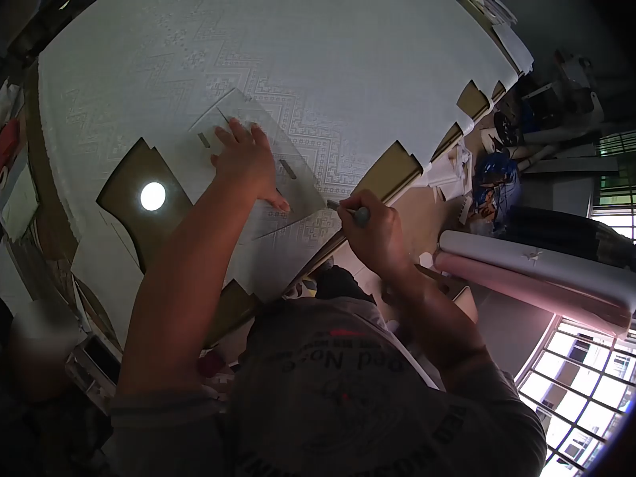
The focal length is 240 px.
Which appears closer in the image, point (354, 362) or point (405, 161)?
point (354, 362)

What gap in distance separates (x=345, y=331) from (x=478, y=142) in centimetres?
210.9

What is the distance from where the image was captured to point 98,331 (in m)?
0.331

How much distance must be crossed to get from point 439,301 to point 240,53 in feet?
1.897

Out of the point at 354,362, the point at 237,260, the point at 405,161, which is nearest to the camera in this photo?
the point at 354,362

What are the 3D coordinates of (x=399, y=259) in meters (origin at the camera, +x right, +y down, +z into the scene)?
(0.112, 0.028, 0.318)

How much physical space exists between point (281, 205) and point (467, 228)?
1.613 metres

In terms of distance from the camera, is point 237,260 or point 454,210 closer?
point 237,260

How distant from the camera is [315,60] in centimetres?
40.9

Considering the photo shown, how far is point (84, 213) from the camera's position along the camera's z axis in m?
0.324

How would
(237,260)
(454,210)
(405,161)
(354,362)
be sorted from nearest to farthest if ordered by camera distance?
(354,362)
(237,260)
(405,161)
(454,210)

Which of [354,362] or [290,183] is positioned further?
[290,183]

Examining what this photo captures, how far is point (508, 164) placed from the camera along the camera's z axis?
4.793 ft

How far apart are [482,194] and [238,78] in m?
1.884

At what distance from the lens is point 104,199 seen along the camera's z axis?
0.336 metres

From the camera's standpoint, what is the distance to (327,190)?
42.3 centimetres

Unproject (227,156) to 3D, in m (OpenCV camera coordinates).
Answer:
(-0.127, -0.117, 0.314)

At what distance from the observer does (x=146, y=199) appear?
1.501 m

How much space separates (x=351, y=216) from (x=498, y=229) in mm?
1872

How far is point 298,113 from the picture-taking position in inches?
16.05

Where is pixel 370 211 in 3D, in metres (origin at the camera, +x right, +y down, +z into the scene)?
(0.070, -0.036, 0.321)

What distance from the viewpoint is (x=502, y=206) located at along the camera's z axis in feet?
4.947

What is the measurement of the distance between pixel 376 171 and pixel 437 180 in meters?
1.262
